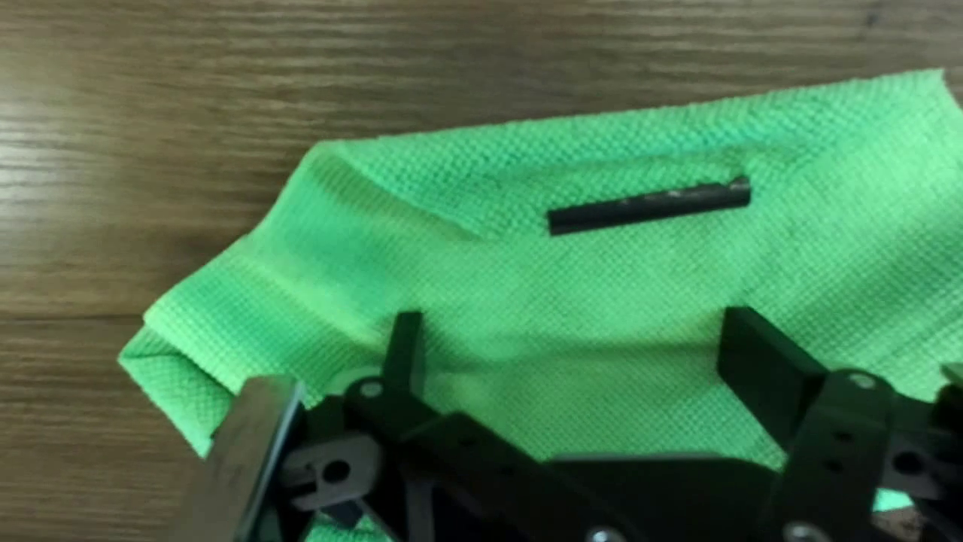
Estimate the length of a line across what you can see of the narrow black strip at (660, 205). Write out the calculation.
Actual span ≈ 5.4 cm
Edges: (548, 225), (752, 189)
Span in pixels = sqrt((752 - 548)^2 + (225 - 189)^2) = 207 px
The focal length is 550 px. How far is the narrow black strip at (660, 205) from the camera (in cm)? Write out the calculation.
Depth = focal length * actual span / span in pixels = 550 * 5.4 / 207 = 14.3 cm
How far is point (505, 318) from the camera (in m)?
0.15
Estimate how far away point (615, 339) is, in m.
0.16
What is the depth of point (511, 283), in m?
0.15
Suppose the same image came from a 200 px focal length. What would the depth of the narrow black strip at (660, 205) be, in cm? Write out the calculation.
Depth = focal length * actual span / span in pixels = 200 * 5.4 / 207 = 5.2 cm
